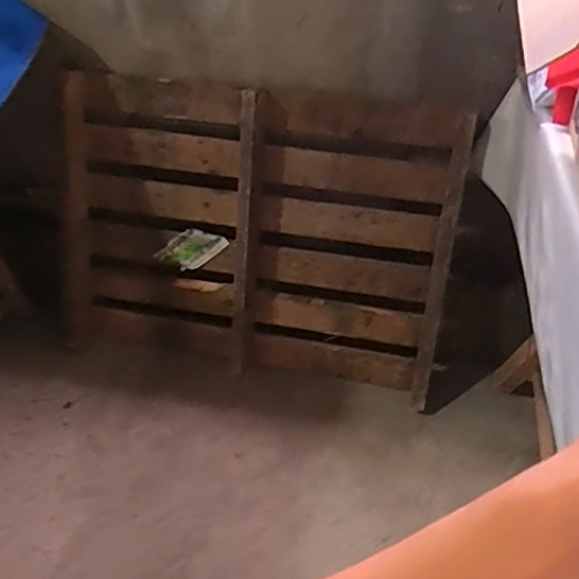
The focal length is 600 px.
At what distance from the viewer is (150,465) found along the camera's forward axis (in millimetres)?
1398

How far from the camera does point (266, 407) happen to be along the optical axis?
152.8 centimetres

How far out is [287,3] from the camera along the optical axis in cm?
129.2

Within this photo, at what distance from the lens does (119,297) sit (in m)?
1.61

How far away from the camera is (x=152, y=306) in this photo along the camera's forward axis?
159.2 cm

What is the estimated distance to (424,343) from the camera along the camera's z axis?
1.45 m

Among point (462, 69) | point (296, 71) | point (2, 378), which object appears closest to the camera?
point (462, 69)

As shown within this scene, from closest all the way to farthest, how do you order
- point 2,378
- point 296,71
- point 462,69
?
point 462,69, point 296,71, point 2,378

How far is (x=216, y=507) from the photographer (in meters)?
1.32

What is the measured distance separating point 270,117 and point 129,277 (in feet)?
1.88

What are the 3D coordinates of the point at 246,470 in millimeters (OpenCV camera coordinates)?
(-97, 411, 1383)

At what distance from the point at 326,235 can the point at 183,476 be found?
0.65 m

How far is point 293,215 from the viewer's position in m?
1.43

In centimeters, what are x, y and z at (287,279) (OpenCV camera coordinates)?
(-0.4, -2.5, 150.0)

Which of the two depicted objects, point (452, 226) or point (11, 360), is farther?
point (11, 360)

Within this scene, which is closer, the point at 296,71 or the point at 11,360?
the point at 296,71

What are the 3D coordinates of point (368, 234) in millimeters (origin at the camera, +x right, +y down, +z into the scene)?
(187, -129, 1416)

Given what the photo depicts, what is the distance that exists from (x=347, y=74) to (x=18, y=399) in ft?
3.60

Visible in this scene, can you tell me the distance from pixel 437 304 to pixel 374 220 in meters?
0.25

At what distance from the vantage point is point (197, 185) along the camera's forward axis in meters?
1.46

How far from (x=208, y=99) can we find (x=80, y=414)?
0.81 meters

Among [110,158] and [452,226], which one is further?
[110,158]

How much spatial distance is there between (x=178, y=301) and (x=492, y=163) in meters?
0.84
